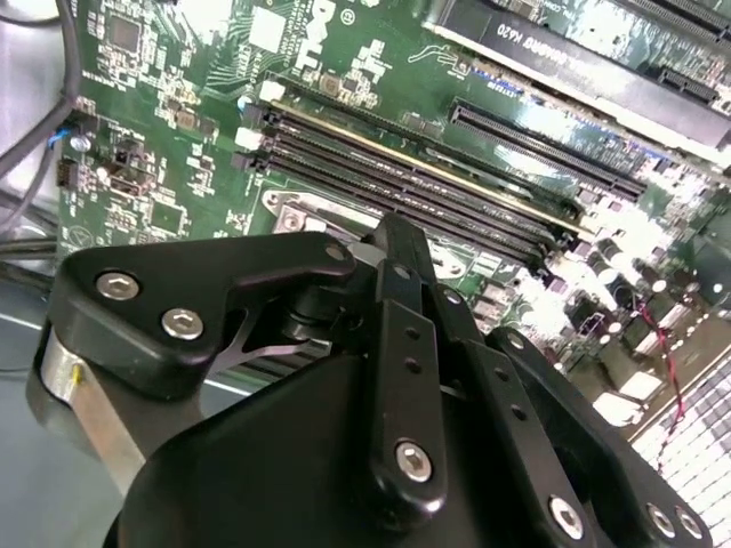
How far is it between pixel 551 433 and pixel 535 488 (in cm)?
4.1

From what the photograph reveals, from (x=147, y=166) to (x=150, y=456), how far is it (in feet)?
0.574

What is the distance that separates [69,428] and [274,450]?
0.044 metres

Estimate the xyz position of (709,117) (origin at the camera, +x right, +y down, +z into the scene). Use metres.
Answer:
(0.092, -0.041, 0.119)

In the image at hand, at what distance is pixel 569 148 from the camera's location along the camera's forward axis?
189mm

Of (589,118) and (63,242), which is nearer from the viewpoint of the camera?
(589,118)

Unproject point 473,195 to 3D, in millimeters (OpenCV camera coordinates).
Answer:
(49, -33, 201)

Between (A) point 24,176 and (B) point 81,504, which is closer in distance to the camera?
(B) point 81,504

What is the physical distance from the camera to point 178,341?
0.070 metres

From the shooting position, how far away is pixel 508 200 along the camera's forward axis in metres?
0.183

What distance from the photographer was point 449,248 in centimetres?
22.0

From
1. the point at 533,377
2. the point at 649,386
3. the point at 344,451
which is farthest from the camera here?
the point at 649,386

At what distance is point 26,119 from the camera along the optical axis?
0.695 ft

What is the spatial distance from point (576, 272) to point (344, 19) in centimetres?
15.8

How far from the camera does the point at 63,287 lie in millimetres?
70

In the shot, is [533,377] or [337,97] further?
[337,97]

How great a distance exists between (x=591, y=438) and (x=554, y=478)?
31 millimetres

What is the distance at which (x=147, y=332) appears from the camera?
69 mm

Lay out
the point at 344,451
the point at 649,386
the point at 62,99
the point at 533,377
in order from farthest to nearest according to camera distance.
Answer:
the point at 649,386
the point at 62,99
the point at 533,377
the point at 344,451

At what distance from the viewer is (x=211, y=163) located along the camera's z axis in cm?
20.5

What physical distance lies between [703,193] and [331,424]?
0.690 ft

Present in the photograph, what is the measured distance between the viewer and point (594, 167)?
0.188m

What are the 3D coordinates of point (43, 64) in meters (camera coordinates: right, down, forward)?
(-0.141, -0.091, 0.197)
